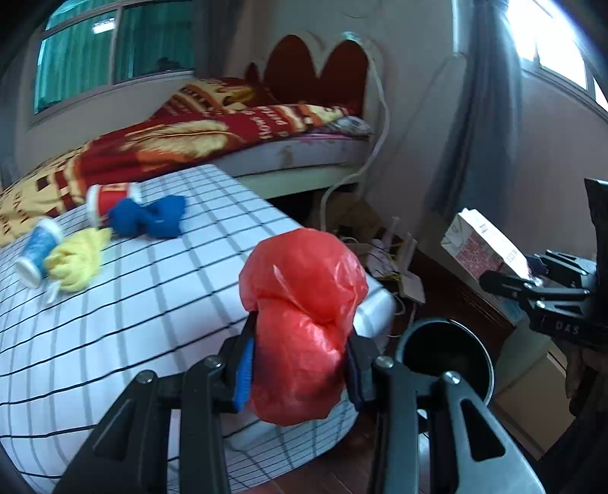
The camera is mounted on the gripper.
Can you tell if the black trash bin at (448,357) is more than 0.9 meters away from the camera? Answer yes or no.
no
what's the real distance point (211,126) to the bed at (228,140)
A rough figure will do.
0.07 meters
Estimate depth: the crumpled red plastic bag at (304,304). A rough figure will do.
0.10 meters
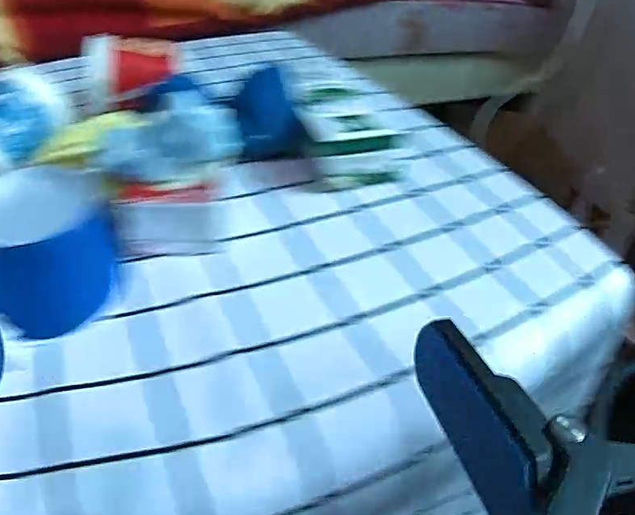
Can you tell if point (384,78) is more than 0.3 meters away from the camera? Answer yes or no.
yes
what's the real distance the green-and-white box at (350,136) to the blue cup at (49,270)
A rough figure will do.
0.19 meters
Estimate depth: the blue cup at (49,270). A rough figure will do.
0.19 meters
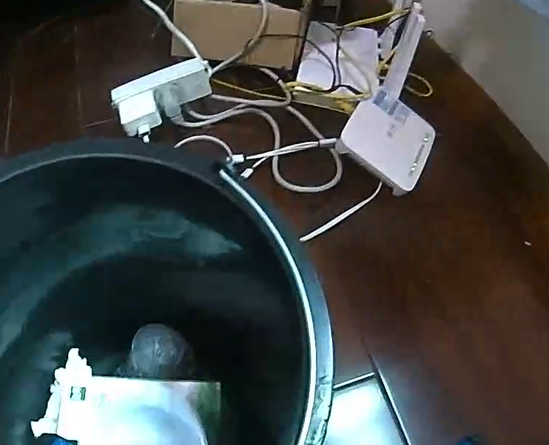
Can you tell if point (512,292) is more than 0.6 meters away from the camera? Answer yes or no.
no
what's the real distance point (4,298) to point (275,211)
A rough figure will do.
0.20 meters
Estimate depth: point (525,289). A rough figure will do.
0.50 meters
